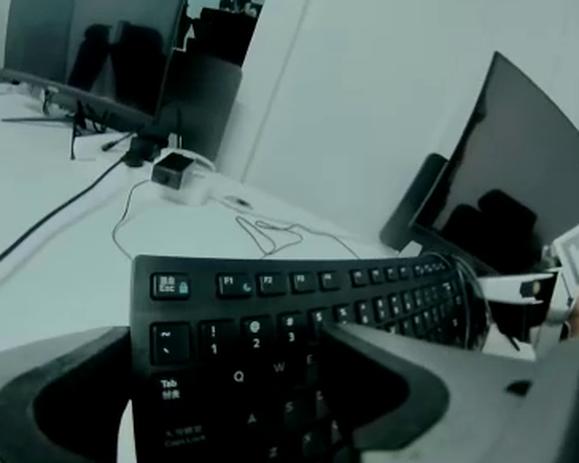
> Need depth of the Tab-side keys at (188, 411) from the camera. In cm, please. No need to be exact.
~9 centimeters.
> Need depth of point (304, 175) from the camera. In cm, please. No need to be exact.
~66 centimeters.
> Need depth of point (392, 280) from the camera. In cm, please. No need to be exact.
~18 centimeters.
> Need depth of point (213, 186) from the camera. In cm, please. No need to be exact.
~50 centimeters.
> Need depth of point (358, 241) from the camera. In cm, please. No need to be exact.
~60 centimeters.
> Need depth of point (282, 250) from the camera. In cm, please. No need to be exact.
~42 centimeters.
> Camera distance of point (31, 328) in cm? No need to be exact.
~13 centimeters.
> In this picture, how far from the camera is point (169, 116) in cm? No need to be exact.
~49 centimeters.
